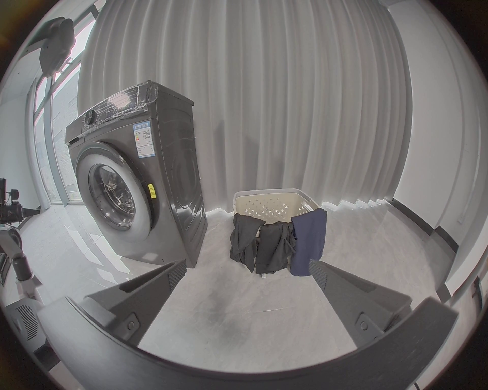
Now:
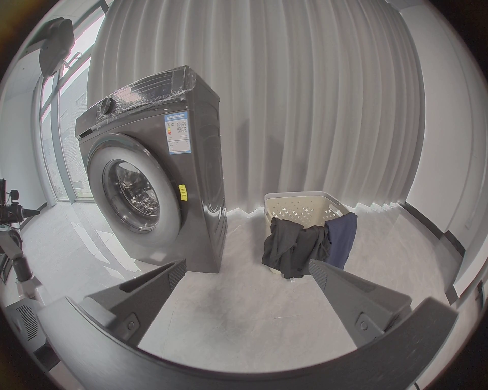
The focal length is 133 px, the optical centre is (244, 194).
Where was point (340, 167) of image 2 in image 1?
[319, 165]
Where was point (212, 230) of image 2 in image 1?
[183, 226]
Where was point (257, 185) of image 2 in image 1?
[236, 184]
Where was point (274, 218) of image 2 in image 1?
[235, 214]
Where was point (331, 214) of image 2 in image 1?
[304, 210]
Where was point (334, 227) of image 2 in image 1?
[299, 222]
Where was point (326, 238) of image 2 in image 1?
[291, 234]
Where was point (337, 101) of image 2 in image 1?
[313, 99]
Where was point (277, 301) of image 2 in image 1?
[248, 296]
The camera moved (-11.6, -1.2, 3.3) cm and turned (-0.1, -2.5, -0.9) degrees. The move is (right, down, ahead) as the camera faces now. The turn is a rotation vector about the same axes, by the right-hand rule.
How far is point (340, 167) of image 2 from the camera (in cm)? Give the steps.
Same point in image 1: (319, 165)
Lens distortion: too large to triangulate
Depth ≈ 91.7 cm
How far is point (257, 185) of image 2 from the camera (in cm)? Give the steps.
Same point in image 1: (236, 184)
Lens distortion: small
Corrected for the turn = (236, 184) rotated by (0.1, 2.5, 0.9) degrees = (242, 184)
Shift in x = 242 − 257 = -15 px
Pixels from centre = 242 − 244 = -2 px
Depth = (focal length × move right − pixels from centre × move ahead) / shift = (133 × (-11.6) − (-2) × 3.3) / (-15) = (-1542.8 − (-6.6)) / (-15) = -1536.2 / (-15) = 102.4 cm
